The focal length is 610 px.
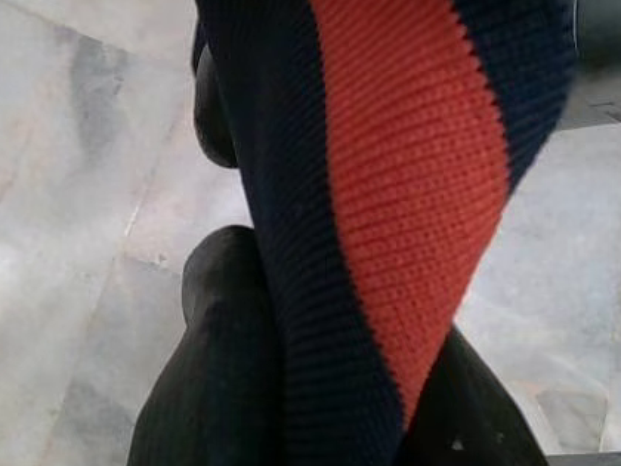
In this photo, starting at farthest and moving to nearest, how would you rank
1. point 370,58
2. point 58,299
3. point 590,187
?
1. point 590,187
2. point 58,299
3. point 370,58

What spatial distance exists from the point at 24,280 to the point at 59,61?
30.5 cm

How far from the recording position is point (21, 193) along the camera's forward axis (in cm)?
76.0

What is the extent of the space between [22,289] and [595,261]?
0.789m

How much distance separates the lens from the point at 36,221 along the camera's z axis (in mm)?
757

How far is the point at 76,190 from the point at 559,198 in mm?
682

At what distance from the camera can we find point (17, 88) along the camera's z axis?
2.575 ft

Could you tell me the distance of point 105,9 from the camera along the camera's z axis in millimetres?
822

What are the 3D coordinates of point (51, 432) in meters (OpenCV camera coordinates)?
(-0.323, 0.249, 0.715)

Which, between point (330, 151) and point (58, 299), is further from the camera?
point (58, 299)

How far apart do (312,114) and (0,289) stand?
789 mm

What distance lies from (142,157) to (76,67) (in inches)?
6.33

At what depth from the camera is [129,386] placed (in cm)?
73.8

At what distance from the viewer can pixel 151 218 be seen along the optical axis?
777 millimetres

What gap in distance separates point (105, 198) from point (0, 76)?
228 mm

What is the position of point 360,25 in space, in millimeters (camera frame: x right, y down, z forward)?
(4, -19, 56)

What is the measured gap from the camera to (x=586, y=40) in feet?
0.831

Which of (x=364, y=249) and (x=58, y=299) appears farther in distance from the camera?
(x=58, y=299)

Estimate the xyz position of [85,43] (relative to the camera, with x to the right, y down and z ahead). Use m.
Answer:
(-0.315, -0.264, 0.810)

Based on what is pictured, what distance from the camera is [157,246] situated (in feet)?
2.529

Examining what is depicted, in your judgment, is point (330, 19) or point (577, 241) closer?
point (330, 19)

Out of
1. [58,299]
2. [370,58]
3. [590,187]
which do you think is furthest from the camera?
[590,187]

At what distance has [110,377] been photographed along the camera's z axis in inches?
28.99
